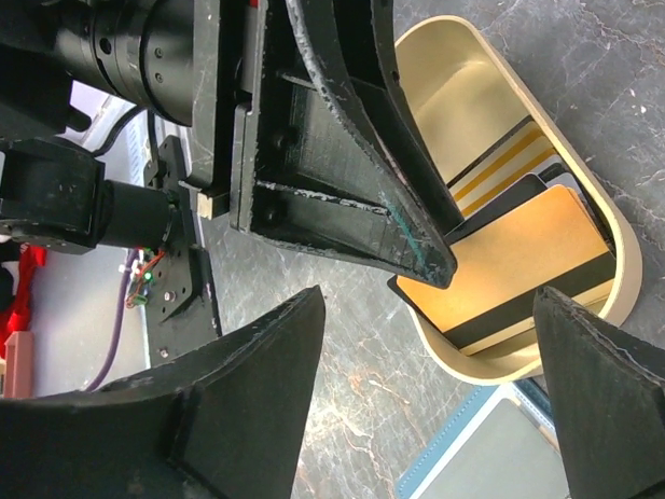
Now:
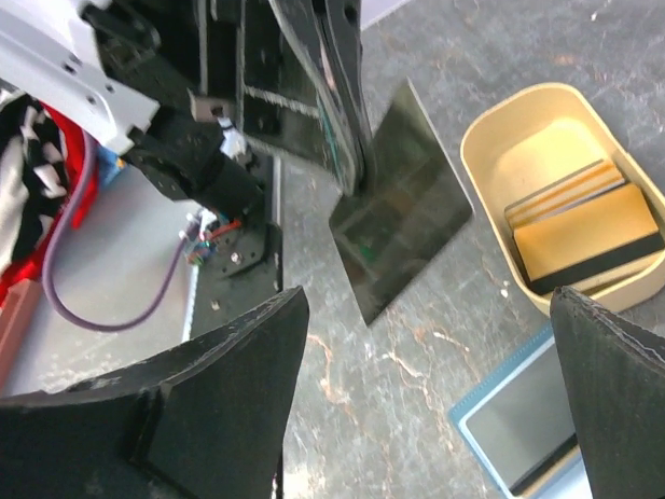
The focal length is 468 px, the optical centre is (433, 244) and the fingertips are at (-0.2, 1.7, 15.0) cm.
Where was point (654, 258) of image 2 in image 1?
[608, 287]
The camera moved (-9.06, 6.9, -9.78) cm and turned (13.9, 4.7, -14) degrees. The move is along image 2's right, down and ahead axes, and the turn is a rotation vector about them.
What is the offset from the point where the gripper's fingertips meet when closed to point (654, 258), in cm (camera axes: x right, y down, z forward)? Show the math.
Same point in image 1: (608, 287)
Lens distortion: small
With the camera's turn undone = (608, 287) rotated by (-13.9, -4.7, 14) degrees = (545, 442)
Disparity in y = 442 − 258 = 184 px
Pixels from centre = 442 − 244 = 198 px
Depth = (focal length × move down − pixels from centre × move ahead) / disparity = (468 × 6.9 − 198 × (-9.78)) / 184 = (3229.2 − (-1936.44)) / 184 = 5165.64 / 184 = 28.1 cm
Right of the camera = (x − centre x) × depth / focal length = (654 − 433) × 28.1 / 468 = 13.3 cm
Down from the camera = (y − centre y) × depth / focal length = (258 − 244) × 28.1 / 468 = 0.8 cm
From the fingertips = (right, down, depth) − fingertips = (13.3, 0.8, 28.1) − (-0.2, 1.7, 15.0) = (13.5, -0.9, 13.1) cm
Between the fingers? no
